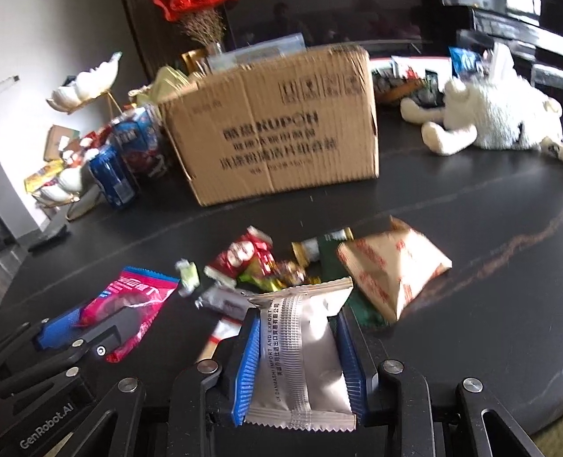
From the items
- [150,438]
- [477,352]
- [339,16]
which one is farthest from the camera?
[339,16]

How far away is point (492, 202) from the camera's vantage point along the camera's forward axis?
24.2 centimetres

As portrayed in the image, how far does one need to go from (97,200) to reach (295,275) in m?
0.530

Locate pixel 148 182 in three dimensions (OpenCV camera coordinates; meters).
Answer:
(-0.258, -0.091, 0.482)

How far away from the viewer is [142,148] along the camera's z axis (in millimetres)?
439

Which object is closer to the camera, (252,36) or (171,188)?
(171,188)

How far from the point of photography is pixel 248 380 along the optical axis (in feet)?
0.266

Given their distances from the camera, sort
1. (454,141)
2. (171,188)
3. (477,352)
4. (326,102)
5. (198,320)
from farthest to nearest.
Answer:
1. (171,188)
2. (454,141)
3. (326,102)
4. (198,320)
5. (477,352)

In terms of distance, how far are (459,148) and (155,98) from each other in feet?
1.910

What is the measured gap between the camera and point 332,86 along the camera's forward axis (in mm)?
239

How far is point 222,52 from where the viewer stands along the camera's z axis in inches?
54.81

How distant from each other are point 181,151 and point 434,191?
29.6cm

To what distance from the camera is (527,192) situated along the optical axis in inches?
9.32

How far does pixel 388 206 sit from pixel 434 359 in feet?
0.559

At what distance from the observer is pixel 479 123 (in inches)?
11.80

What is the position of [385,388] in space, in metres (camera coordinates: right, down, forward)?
(0.031, 0.048, 0.068)

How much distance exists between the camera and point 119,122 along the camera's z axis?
401 mm

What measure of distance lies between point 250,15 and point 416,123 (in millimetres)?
1434

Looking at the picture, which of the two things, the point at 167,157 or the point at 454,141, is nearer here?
the point at 454,141

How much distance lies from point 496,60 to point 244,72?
401 mm

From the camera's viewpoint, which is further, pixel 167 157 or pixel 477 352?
pixel 167 157

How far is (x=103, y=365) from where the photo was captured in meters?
0.205

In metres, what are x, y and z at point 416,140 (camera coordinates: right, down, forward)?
(0.208, -0.141, 0.376)
